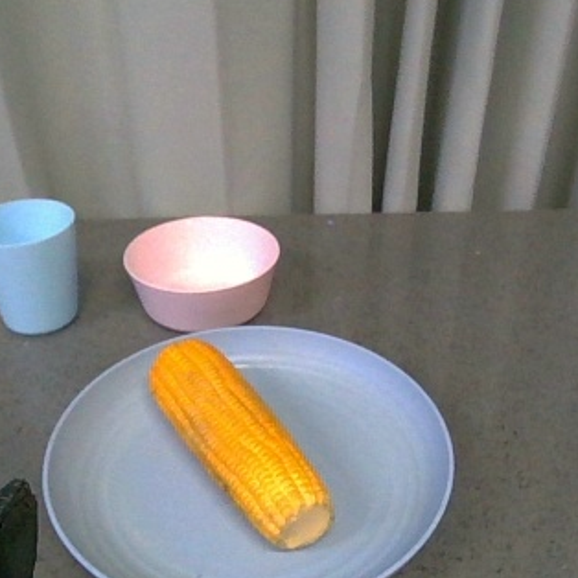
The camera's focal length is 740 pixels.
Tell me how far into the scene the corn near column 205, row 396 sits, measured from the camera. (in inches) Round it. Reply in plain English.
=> The range from the camera to the corn near column 205, row 396 is 16 in.
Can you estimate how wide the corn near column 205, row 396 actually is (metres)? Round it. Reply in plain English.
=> The real-world width of the corn near column 205, row 396 is close to 0.05 m.
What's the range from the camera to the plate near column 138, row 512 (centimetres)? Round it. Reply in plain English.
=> Looking through the camera, the plate near column 138, row 512 is about 40 cm away.
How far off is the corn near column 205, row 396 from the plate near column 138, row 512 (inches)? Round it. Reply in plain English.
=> From the plate near column 138, row 512 to the corn near column 205, row 396 it is 3 in.
